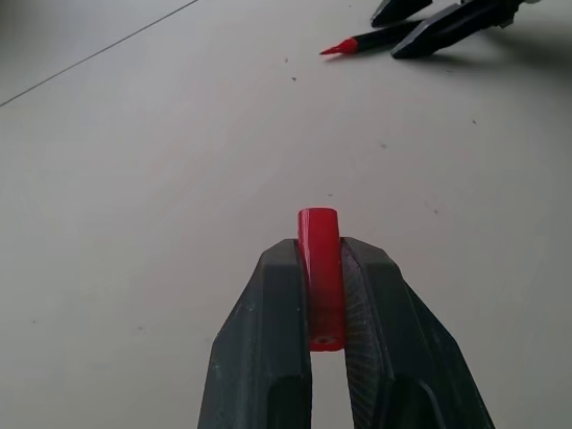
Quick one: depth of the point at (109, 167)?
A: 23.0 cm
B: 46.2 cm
A: 23.0 cm
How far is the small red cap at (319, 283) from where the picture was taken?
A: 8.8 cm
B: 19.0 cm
A: 8.8 cm
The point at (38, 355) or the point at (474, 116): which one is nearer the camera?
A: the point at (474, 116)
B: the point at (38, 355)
B: the point at (38, 355)
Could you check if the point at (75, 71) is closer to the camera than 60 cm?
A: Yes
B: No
A: Yes
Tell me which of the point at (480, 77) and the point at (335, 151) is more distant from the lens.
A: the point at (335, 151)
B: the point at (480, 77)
B: the point at (480, 77)
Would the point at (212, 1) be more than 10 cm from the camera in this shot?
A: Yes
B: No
A: Yes
